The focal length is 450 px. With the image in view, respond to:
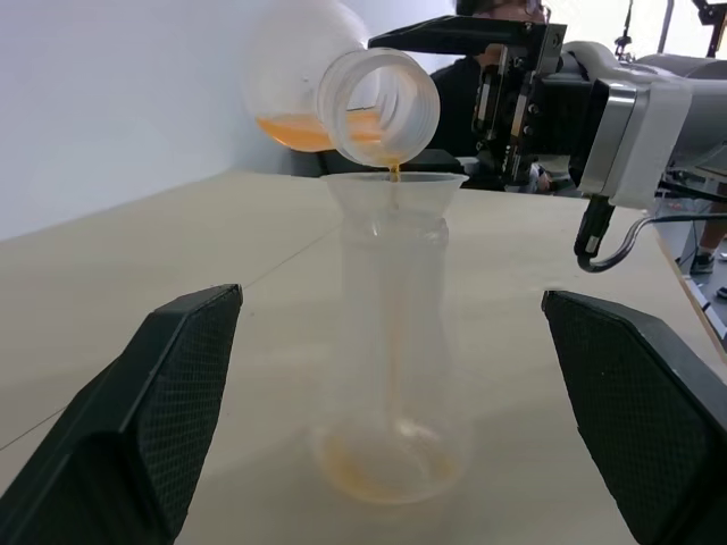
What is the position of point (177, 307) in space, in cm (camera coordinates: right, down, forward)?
(-3.3, 0.6, 7.9)

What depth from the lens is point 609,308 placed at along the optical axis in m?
0.08

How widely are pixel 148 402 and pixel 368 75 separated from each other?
18.0 centimetres

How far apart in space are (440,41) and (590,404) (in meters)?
0.17

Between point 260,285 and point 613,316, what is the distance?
0.38 m

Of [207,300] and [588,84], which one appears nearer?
[207,300]

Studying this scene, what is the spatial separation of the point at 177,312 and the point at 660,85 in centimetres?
19.0

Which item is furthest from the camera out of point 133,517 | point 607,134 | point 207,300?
point 607,134

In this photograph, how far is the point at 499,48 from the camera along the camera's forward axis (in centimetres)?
19.6

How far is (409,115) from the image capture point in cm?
20.2

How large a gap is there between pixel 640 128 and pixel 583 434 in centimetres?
14.1

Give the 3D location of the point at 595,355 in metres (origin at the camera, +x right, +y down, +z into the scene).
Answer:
(0.042, 0.015, 0.080)

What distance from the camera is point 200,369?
76 mm

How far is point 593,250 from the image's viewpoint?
0.22 metres

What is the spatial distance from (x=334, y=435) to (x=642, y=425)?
191 millimetres

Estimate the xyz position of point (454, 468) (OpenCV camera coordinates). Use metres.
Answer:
(0.045, 0.096, 0.220)

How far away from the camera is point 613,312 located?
0.08m

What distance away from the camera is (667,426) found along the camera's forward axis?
0.06 m

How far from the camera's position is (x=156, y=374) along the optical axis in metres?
0.06

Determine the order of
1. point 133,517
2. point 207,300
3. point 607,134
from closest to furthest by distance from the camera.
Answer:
point 133,517 → point 207,300 → point 607,134

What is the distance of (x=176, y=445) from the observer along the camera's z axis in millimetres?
67

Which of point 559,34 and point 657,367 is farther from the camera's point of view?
point 559,34
